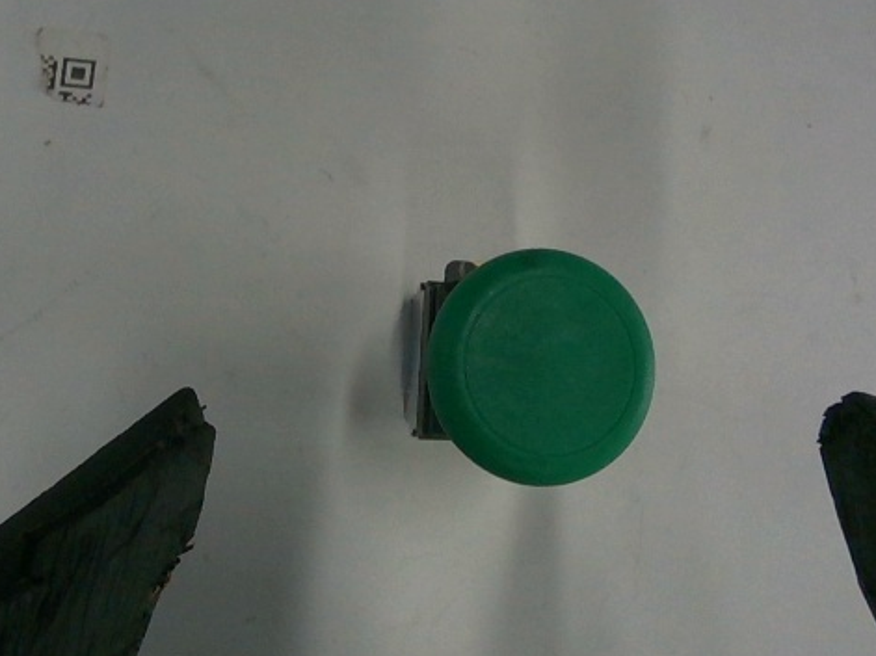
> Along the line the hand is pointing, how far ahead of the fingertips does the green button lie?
In the gripper's forward direction, the gap from the tips to the green button measures 1.5cm.
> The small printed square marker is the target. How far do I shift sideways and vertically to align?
Lining up the fingers on the small printed square marker means moving them 10.4cm to the left and 1.5cm up.
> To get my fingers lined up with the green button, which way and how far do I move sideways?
The TCP must translate sideways to align with the green button, by 0.6cm to the right.
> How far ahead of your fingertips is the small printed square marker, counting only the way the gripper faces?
Counting only the direction the gripper points, the small printed square marker is ahead of the jaw tips by 10.6cm.
